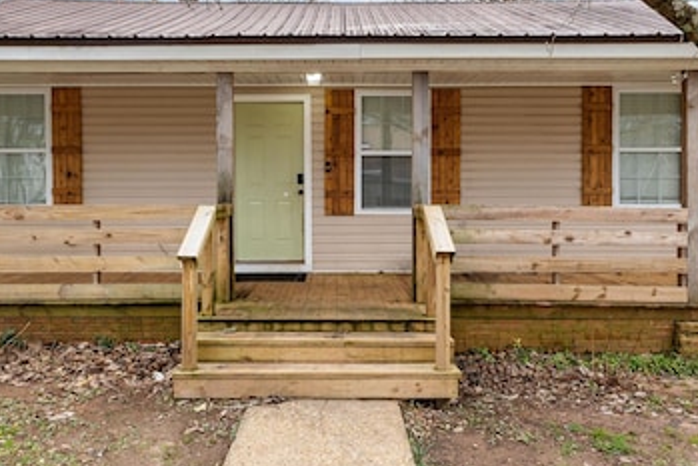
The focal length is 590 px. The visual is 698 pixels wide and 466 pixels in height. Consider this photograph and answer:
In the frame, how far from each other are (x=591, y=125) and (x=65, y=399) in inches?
238

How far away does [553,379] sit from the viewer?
196 inches

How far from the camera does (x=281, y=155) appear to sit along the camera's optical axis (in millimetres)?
7035

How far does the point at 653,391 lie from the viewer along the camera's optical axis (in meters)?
4.81

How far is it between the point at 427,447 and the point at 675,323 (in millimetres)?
3152

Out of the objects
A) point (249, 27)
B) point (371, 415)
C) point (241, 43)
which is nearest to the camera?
point (371, 415)

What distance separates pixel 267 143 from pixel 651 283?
4.60 metres

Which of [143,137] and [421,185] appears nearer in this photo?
[421,185]

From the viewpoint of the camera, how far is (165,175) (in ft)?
22.8

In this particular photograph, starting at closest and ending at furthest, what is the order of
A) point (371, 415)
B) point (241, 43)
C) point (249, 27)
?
point (371, 415)
point (241, 43)
point (249, 27)

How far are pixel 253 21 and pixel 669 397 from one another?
5.90 m

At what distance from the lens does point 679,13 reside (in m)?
3.05

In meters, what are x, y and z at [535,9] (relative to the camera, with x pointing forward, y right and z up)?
(8.06, 2.56, 3.12)

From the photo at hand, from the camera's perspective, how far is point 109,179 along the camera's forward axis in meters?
6.90

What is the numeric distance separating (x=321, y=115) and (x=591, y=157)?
3.20 meters

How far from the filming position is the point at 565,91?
22.7 ft

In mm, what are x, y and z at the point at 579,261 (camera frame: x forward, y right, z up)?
(5537, 2119, -244)

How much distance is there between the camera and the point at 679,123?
6.90m

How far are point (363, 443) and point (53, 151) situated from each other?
205 inches

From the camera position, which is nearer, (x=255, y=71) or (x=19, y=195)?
(x=255, y=71)

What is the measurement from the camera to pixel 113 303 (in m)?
5.49

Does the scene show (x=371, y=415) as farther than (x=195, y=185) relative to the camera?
No

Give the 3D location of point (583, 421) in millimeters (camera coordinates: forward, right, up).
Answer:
(4186, 1603, -1281)
